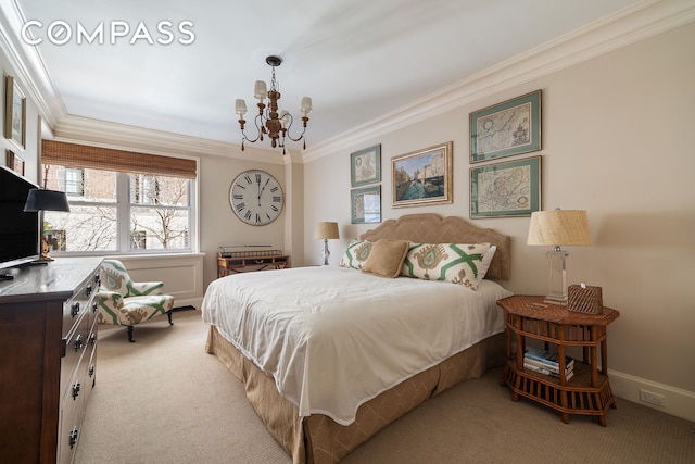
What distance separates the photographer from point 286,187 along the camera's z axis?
211 inches

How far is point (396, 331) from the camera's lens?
1726 millimetres

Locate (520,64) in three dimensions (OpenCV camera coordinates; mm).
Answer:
(1464, -1414, 2521)

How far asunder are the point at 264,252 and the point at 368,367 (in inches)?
151

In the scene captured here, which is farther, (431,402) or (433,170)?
(433,170)

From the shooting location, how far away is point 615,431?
172 centimetres

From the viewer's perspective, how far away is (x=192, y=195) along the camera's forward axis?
462cm

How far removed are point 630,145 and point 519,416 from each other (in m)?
1.96

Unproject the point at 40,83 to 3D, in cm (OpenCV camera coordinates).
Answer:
(-278, -135, 270)

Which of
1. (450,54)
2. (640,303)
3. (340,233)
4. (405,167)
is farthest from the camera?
(340,233)

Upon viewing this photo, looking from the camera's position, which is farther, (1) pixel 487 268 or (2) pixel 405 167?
(2) pixel 405 167

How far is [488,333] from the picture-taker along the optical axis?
235 cm

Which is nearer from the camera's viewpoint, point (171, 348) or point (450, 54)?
point (450, 54)

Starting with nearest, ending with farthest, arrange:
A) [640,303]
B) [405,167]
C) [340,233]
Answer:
[640,303]
[405,167]
[340,233]

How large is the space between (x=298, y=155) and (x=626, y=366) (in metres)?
4.77

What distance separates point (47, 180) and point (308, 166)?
3.44 meters

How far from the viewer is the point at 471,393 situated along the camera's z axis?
2.13 meters

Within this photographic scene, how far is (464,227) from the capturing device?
297 centimetres

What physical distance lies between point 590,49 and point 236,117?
11.5 feet

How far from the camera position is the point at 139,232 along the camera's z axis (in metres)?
4.25

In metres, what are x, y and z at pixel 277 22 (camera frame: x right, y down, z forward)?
(-0.48, -1.43, 2.04)

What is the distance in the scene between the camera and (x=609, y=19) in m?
2.03

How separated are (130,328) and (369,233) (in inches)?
113
